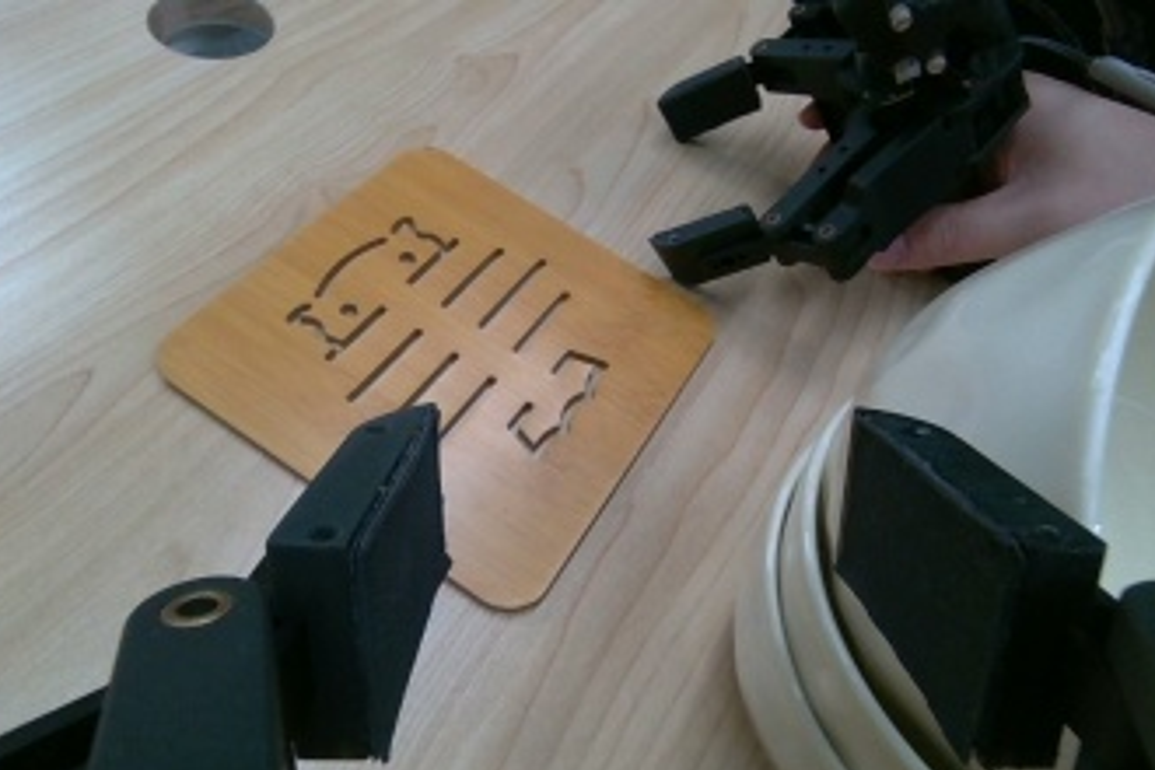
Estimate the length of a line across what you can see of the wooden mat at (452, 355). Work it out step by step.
True span ≈ 14.0 cm
Edges: (288, 242), (622, 473)
Apparent span = √((622 − 288)² + (473 − 242)²) = 406 px
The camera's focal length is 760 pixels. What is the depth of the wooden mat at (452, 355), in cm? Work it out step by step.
Depth = focal length × true span / apparent span = 760 × 14.0 / 406 = 26.2 cm
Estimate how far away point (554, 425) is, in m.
0.247
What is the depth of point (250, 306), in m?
0.246
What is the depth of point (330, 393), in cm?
23.6
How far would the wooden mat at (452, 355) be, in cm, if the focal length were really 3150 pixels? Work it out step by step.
Depth = focal length × true span / apparent span = 3150 × 14.0 / 406 = 108.6 cm
